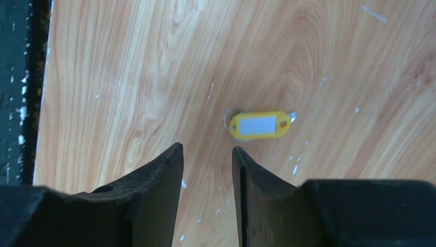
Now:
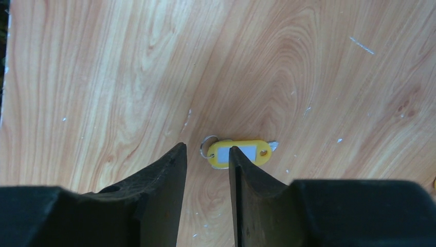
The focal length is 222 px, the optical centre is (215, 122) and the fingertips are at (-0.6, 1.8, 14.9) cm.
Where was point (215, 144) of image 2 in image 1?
[236, 116]
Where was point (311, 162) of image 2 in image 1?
[330, 133]
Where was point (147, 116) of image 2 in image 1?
[172, 90]
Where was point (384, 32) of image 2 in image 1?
[396, 0]
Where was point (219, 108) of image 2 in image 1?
[240, 81]
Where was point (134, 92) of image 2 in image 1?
[161, 67]
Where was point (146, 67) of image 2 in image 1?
[171, 44]
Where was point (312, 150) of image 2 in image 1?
[330, 121]
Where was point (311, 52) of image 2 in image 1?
[325, 23]
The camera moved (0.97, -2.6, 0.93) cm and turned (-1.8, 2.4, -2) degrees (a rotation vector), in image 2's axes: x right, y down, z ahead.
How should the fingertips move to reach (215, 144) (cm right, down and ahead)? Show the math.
Same point in image 1: (236, 116)
Lens distortion: small
With the camera's turn undone = (236, 116) rotated by (1.8, -2.4, 2) degrees = (227, 110)
Parallax in y = 110 − 144 = -34 px
Pixels from centre = 110 − 122 = -12 px
Depth = (focal length × move down − pixels from centre × move ahead) ÷ parallax = (222 × (-2.6) − (-12) × 0.93) ÷ (-34) = (-577.2 − (-11.16)) ÷ (-34) = -566.04 ÷ (-34) = 16.6 cm
Right of the camera = (x − centre x) × depth ÷ focal length = (215 − 215) × 16.6 ÷ 222 = 0.0 cm
Down from the camera = (y − centre y) × depth ÷ focal length = (144 − 122) × 16.6 ÷ 222 = 1.6 cm
Offset = (right, down, depth) − fingertips = (0.0, 1.6, 16.6) − (-0.6, 1.8, 14.9) = (0.6, -0.2, 1.7) cm
Would the fingertips close on that exact spot? maybe
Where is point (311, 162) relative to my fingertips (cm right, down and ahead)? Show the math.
Same point in image 1: (330, 133)
Lens distortion: small
With the camera's turn undone = (330, 133) rotated by (1.8, -2.4, 2) degrees = (318, 130)
Parallax in y = 130 − 162 = -32 px
Pixels from centre = 130 − 122 = 8 px
Depth = (focal length × move down − pixels from centre × move ahead) ÷ parallax = (222 × (-2.6) − 8 × 0.93) ÷ (-32) = (-577.2 − 7.44) ÷ (-32) = -584.64 ÷ (-32) = 18.3 cm
Right of the camera = (x − centre x) × depth ÷ focal length = (311 − 215) × 18.3 ÷ 222 = 7.9 cm
Down from the camera = (y − centre y) × depth ÷ focal length = (162 − 122) × 18.3 ÷ 222 = 3.3 cm
Offset = (right, down, depth) − fingertips = (7.9, 3.3, 18.3) − (-0.6, 1.8, 14.9) = (8.5, 1.5, 3.4) cm
Would the fingertips close on that exact spot? no
